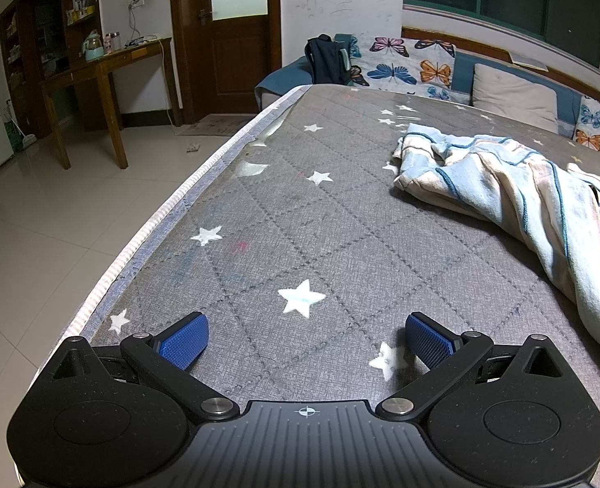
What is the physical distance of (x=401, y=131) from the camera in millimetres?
383

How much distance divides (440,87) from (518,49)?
51.08 inches

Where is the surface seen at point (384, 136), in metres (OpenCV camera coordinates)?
(0.107, -0.138, 0.368)

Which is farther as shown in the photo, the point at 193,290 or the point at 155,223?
the point at 155,223

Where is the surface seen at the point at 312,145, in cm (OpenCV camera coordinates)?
(1.4, -11.5, 35.1)

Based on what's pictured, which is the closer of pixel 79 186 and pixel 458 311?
pixel 458 311

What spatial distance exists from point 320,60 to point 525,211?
127.5 cm

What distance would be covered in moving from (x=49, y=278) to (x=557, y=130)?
113.32 inches

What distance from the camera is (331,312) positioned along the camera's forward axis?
0.17 meters

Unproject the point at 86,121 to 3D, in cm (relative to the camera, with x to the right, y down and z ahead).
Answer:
(-228.8, -131.2, 253.8)

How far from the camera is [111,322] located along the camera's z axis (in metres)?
0.17

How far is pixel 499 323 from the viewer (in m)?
0.15

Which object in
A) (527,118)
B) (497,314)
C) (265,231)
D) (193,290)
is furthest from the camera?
(527,118)

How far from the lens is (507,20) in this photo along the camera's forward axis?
165.1 centimetres

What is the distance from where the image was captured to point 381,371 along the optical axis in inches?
5.49

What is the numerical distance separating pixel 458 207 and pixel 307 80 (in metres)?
1.23

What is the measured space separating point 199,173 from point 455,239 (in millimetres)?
253

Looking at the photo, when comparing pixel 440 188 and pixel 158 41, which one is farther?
pixel 158 41

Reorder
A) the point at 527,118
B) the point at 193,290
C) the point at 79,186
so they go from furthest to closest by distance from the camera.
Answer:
the point at 79,186, the point at 527,118, the point at 193,290

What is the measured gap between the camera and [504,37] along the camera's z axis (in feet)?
5.58

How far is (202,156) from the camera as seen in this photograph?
1.85 meters

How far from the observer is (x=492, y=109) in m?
1.41

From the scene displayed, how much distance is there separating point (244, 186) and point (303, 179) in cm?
5.6
